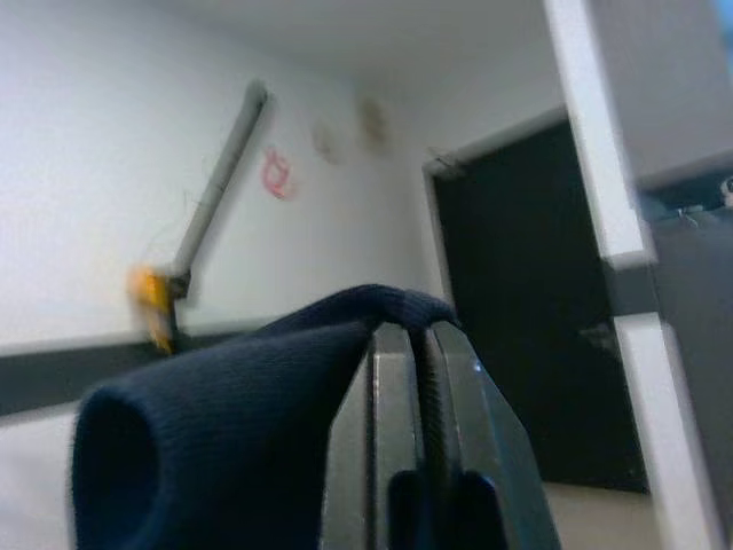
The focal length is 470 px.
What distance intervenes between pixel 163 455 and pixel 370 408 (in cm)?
3.4

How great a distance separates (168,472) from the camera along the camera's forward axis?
74mm

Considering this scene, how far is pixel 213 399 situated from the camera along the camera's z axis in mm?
82

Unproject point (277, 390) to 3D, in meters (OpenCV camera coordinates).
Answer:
(-0.016, 0.022, 0.087)

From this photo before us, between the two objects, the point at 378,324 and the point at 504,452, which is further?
the point at 378,324

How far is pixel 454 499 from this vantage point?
0.064 meters

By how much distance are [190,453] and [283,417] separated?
0.017 m

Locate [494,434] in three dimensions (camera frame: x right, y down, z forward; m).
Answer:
(0.019, 0.024, 0.068)

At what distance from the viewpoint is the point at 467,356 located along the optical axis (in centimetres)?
8.2

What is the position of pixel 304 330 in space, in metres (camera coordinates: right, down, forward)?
(-0.015, 0.015, 0.112)

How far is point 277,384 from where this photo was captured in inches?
3.44

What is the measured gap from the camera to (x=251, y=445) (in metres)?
0.081

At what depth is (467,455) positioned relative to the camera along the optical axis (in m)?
0.065

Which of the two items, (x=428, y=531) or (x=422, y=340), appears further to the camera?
(x=422, y=340)

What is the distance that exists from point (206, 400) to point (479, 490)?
48 millimetres

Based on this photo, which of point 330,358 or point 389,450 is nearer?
point 389,450

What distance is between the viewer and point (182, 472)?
7.5cm

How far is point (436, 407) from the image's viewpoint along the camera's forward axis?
0.074m
